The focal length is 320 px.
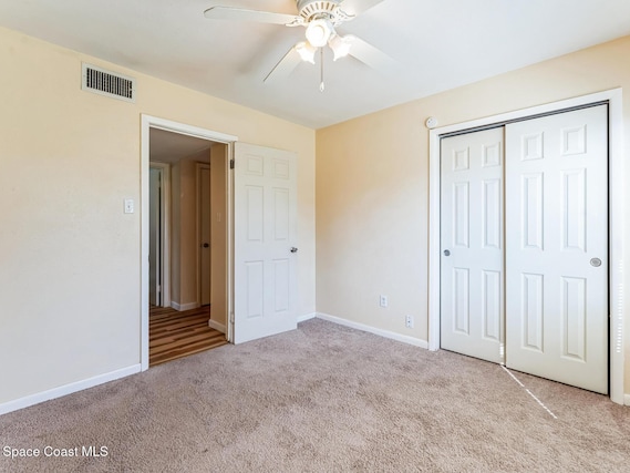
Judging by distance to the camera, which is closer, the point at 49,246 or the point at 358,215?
the point at 49,246

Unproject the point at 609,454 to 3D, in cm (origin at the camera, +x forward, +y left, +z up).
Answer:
(165, -150, -111)

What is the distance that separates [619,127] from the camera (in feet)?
6.94

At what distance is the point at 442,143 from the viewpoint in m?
3.00

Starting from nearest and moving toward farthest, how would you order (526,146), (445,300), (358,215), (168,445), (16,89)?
(168,445)
(16,89)
(526,146)
(445,300)
(358,215)

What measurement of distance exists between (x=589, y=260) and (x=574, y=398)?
0.94 metres

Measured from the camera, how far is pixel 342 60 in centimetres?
235

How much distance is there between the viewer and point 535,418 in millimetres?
1966

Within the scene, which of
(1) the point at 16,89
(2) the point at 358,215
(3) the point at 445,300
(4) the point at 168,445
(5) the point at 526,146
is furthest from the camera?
(2) the point at 358,215

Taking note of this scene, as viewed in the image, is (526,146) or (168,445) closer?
(168,445)

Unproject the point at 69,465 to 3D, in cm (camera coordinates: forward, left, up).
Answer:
(156, 120, -112)

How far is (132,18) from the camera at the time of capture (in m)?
1.89

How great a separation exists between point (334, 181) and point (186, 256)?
244 cm

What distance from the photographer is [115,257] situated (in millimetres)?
2454

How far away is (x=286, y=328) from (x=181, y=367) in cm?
122

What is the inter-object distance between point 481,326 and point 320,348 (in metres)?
1.45

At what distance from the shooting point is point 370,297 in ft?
11.7

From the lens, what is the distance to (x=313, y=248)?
4.10 m

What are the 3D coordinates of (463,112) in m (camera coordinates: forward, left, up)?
(2.82, -1.30, 1.08)

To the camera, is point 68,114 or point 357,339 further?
point 357,339

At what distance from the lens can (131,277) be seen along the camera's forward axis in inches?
99.9

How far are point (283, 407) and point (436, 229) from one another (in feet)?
6.60

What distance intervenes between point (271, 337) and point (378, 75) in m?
2.68
